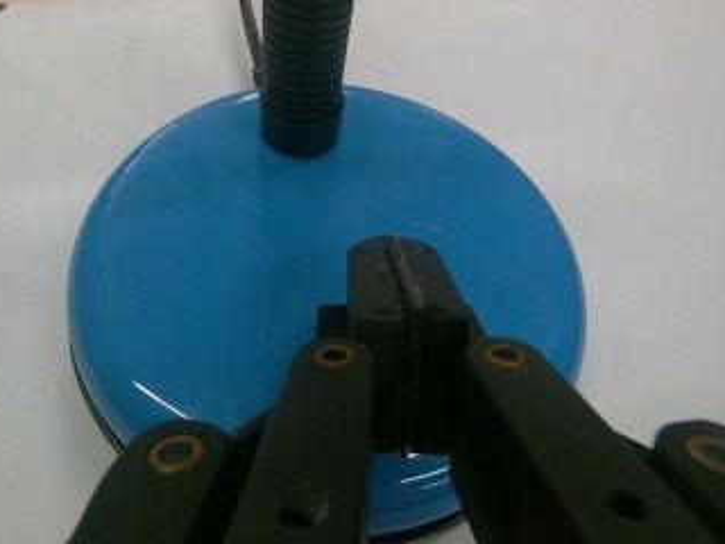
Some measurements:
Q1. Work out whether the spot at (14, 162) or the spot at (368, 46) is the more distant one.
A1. spot at (368, 46)

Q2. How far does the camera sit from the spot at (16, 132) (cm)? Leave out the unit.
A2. 17

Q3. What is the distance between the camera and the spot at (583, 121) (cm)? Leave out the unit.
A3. 22

